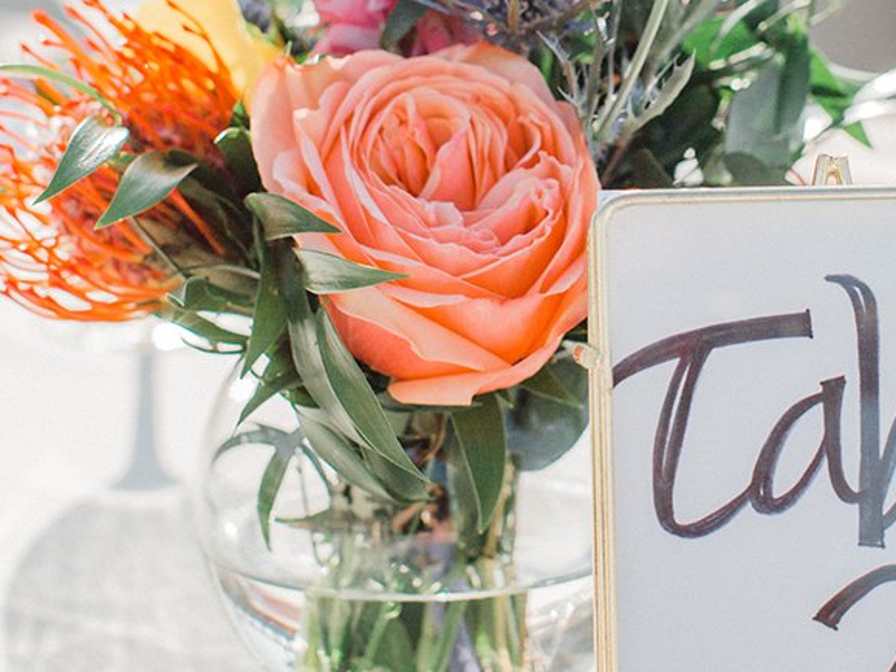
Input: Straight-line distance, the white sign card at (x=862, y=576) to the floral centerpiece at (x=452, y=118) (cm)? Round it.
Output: About 14 centimeters apart.
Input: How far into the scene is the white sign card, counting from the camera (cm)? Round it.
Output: Depth: 80 centimeters.
